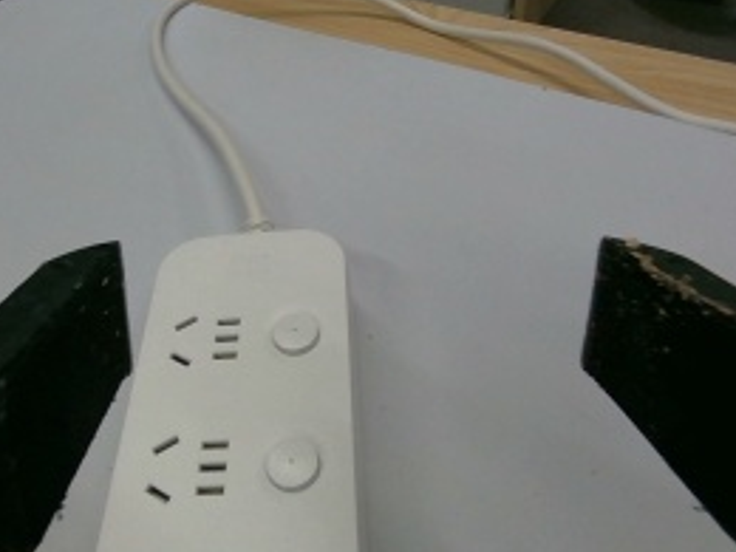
<question>the round button near (x=292, y=460) how wide</question>
<answer>0.014 meters</answer>
<question>Report the depth value at the power strip near (x=236, y=491).</question>
<answer>0.161 meters</answer>
